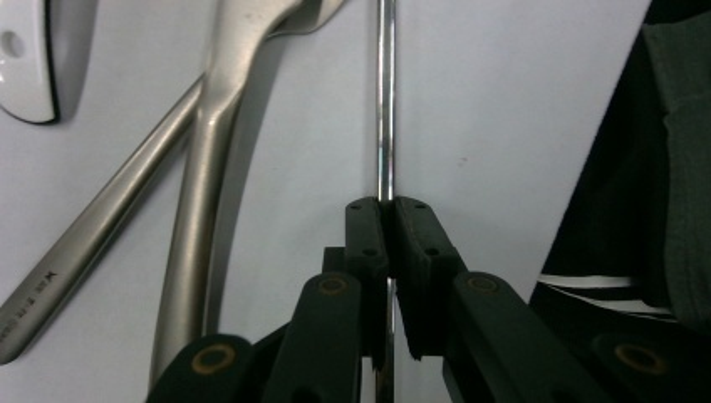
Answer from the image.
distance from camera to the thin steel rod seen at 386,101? 4.1 inches
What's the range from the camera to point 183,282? 4.1 inches
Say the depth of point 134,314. 4.4 inches
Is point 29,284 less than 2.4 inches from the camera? no
